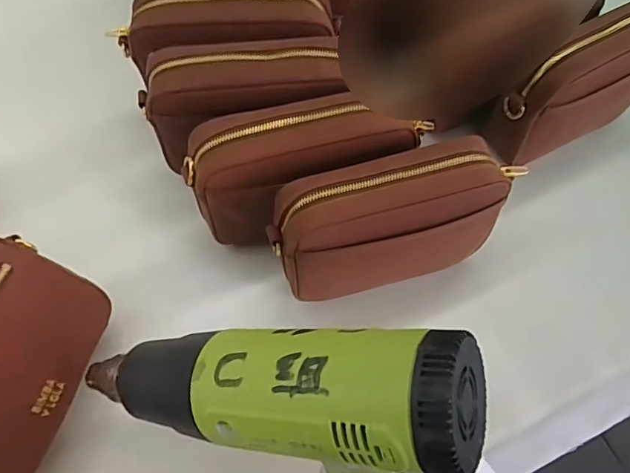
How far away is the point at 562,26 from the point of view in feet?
1.54

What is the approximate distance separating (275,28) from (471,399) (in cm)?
36.0

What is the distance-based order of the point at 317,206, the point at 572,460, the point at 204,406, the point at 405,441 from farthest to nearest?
the point at 572,460, the point at 317,206, the point at 204,406, the point at 405,441

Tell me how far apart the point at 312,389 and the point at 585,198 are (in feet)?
1.41

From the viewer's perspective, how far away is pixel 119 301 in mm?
445

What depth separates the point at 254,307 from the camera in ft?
1.52

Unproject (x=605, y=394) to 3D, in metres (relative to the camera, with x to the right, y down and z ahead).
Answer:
(0.254, 0.138, 0.429)

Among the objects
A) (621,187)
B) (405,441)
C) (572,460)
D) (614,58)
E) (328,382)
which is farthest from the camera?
(572,460)

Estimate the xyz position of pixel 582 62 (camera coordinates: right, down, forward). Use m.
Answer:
(0.231, -0.148, 0.446)

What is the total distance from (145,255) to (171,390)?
19.7 cm

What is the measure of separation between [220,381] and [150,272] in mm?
210

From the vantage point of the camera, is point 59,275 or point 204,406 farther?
point 59,275

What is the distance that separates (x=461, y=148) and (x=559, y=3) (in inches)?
7.91

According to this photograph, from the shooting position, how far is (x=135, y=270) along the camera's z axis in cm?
45.8

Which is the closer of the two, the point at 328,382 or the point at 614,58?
the point at 328,382

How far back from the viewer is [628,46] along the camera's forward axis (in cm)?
46.0

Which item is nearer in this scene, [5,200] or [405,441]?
[405,441]

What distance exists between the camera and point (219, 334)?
0.991 feet

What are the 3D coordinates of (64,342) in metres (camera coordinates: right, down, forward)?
(-0.191, 0.082, 0.386)

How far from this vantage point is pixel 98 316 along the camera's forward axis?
1.355 ft

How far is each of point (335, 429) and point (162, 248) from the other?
0.942ft

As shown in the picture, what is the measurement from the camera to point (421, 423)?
0.21 metres

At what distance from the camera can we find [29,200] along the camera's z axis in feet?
1.71
